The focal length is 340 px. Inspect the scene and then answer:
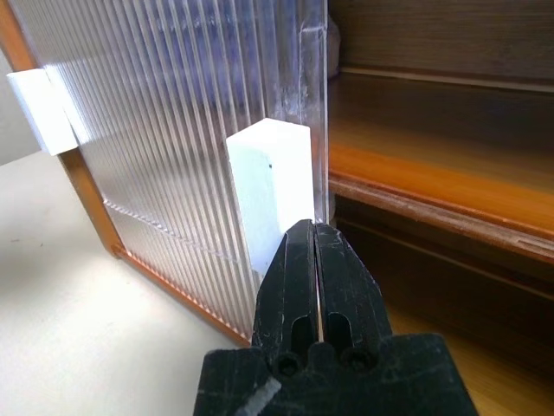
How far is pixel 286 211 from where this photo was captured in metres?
0.112

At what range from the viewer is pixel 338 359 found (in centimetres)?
6.1

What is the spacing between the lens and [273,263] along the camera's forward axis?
9.0cm

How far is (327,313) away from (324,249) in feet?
0.076

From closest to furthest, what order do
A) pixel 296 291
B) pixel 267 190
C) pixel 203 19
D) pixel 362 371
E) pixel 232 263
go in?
pixel 362 371
pixel 296 291
pixel 267 190
pixel 203 19
pixel 232 263

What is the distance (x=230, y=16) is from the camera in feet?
0.446

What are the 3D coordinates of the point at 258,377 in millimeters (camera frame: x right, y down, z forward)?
(-2, 29, 58)

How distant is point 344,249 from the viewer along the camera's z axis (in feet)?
0.302

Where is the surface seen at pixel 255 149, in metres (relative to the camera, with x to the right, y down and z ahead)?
(-0.005, -0.018, 0.104)

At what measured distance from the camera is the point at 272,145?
103 millimetres

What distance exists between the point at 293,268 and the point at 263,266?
0.142 ft

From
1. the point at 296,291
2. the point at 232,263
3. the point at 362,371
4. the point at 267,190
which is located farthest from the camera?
the point at 232,263

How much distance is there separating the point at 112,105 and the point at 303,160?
211mm

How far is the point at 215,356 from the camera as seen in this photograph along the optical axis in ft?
0.209

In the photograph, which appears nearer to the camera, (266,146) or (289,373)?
(289,373)

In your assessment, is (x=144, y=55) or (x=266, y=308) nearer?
(x=266, y=308)

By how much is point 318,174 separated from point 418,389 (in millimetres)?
94

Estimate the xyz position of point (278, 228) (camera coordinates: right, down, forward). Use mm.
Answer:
(2, 7, 113)

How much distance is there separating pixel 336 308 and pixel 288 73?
0.091m

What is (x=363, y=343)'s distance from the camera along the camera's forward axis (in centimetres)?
6.6

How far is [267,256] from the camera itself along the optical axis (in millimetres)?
125

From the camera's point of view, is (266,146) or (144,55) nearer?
(266,146)
